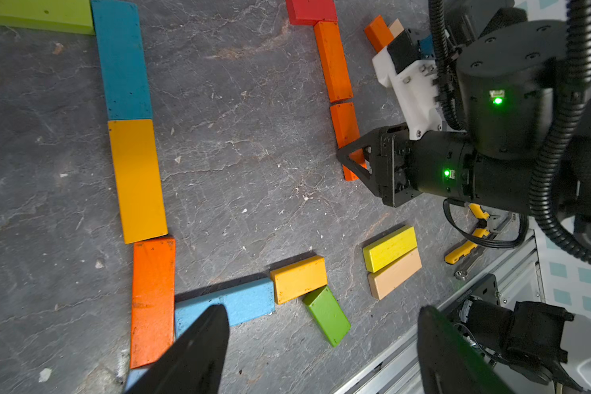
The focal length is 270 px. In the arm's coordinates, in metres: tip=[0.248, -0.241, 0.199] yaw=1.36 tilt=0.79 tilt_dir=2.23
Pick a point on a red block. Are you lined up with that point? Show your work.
Red block: at (309, 6)
Spot straight below the gripper: (212, 247)
Offset right in the image ≈ 0.094 m
Offset up in the image ≈ 0.250 m
Image right, in the arm's axes = (cos(yaw), sin(yaw)) = (cos(1.36), sin(1.36)) = (0.209, 0.978)
Image up, in the arm's axes = (-sin(yaw), cos(yaw)) = (-0.978, 0.209)
Move = offset right * image right + offset up * image up = 0.094 * (0.209, 0.978) + 0.250 * (-0.978, 0.209) = (-0.225, 0.144) m
New position = tip + move = (0.248, -0.241) + (-0.225, 0.144) = (0.023, -0.097) m
Length of the move = sqrt((-0.225)^2 + 0.144^2) = 0.267 m
Lined up (within 0.02 m)? 0.267 >= 0.02, so no
